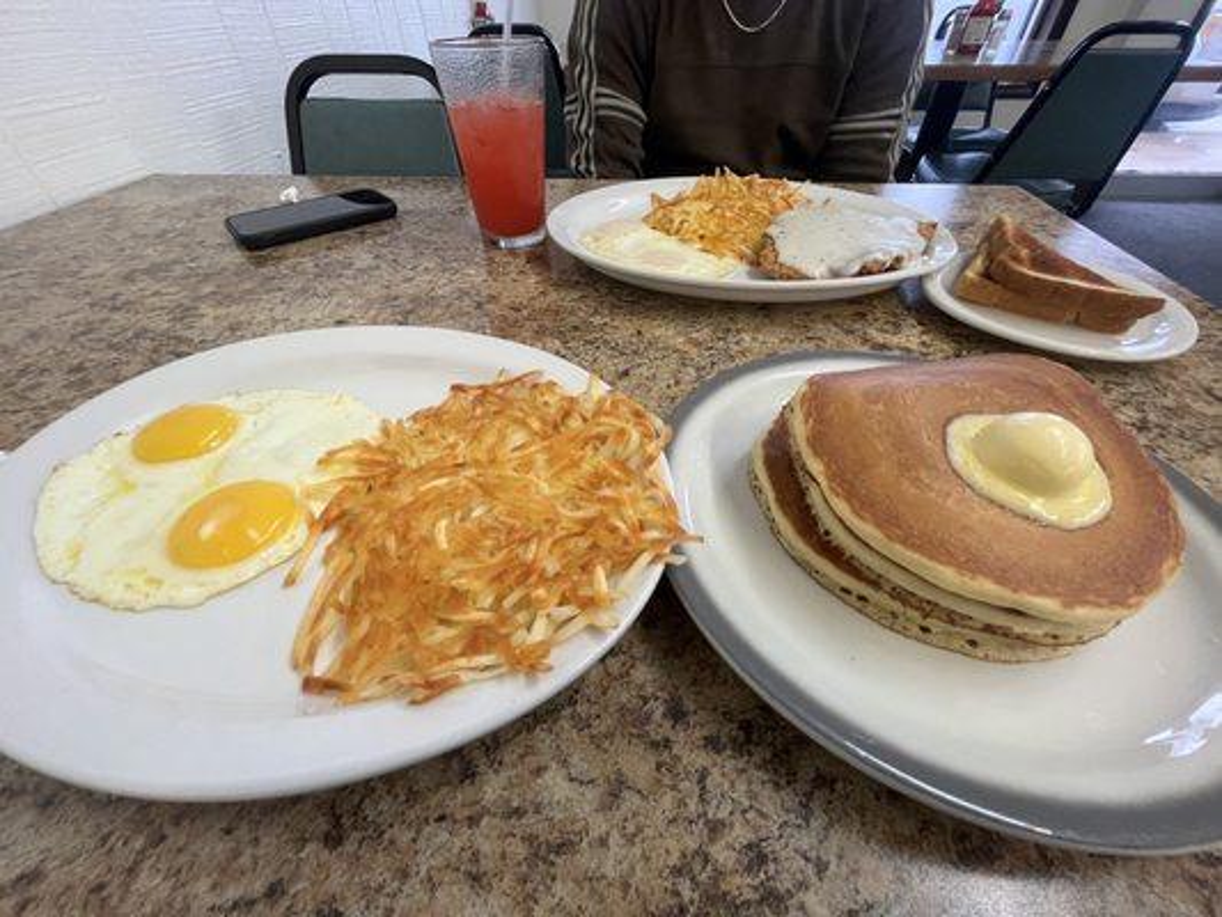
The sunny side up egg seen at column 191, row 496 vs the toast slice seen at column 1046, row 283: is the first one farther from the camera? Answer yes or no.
no
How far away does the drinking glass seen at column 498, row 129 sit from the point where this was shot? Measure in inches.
approx. 17.1in
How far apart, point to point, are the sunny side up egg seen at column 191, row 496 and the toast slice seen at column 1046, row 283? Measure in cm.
approx. 44.3cm
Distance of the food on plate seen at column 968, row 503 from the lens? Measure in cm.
approx. 23.6cm
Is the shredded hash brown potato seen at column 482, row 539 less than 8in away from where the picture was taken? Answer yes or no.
no
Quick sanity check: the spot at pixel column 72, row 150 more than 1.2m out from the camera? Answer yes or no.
no
